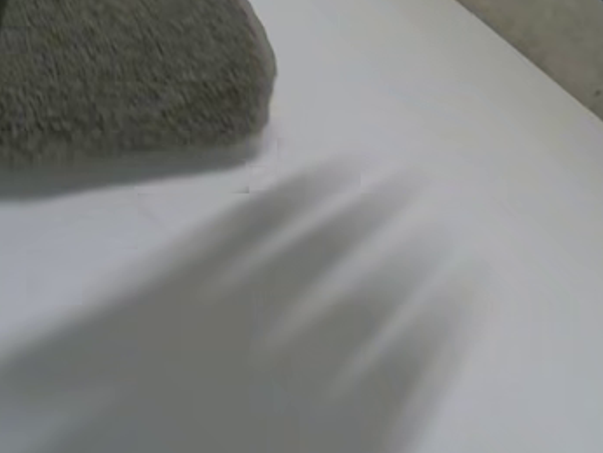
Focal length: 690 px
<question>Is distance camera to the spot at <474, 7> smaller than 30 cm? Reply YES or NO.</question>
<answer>NO.</answer>
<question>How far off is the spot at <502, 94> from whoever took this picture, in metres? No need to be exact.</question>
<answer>0.53 m.</answer>
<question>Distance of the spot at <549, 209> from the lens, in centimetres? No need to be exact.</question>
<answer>41 cm.</answer>
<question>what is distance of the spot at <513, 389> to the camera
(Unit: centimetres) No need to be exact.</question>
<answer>27 cm.</answer>
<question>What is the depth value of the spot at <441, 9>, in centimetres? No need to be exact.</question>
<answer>63 cm.</answer>
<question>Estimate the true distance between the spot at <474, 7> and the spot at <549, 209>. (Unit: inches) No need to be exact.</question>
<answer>14 in.</answer>
